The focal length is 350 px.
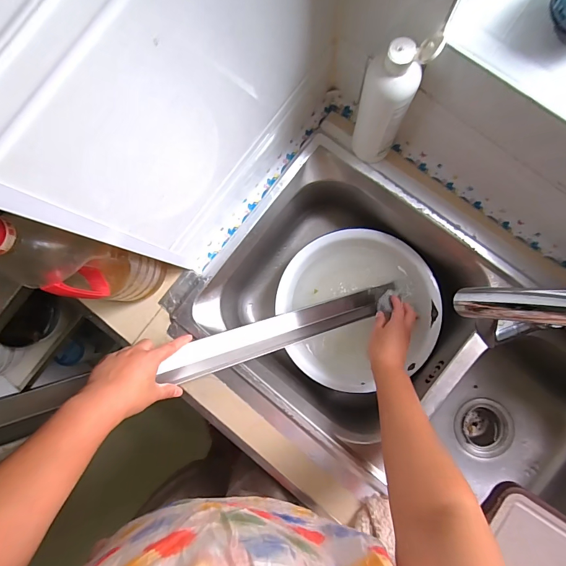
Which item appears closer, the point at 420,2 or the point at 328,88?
the point at 420,2

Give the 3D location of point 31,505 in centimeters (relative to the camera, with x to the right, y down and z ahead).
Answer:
(-22.2, 19.7, 30.9)

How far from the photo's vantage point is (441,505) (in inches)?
14.00

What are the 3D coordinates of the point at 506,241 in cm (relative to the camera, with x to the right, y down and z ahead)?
(34.3, -6.4, 53.6)

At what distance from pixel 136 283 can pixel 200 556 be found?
34.8 centimetres

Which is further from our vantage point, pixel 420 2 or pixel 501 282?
pixel 501 282

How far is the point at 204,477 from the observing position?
752mm

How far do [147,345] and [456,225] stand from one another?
50.0 cm

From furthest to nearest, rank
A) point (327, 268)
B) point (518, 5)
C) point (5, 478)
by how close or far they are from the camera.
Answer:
1. point (327, 268)
2. point (518, 5)
3. point (5, 478)

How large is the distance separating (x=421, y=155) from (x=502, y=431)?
527 mm

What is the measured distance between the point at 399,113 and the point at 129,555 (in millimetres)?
532

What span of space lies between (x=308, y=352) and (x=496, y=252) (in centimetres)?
35.8

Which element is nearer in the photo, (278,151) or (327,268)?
(278,151)

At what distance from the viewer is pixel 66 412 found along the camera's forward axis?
364 mm

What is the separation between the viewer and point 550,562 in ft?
1.546

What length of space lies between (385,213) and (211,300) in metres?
0.343

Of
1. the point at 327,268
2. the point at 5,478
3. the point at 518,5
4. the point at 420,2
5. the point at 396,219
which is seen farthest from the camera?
the point at 327,268

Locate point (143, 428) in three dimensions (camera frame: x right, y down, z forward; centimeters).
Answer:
(-50.7, 53.0, 127.1)

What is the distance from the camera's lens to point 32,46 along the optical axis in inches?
7.17

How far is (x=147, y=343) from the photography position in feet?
1.595

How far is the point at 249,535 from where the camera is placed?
0.931 feet

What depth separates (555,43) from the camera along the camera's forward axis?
354 millimetres

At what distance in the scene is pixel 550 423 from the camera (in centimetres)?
64.3
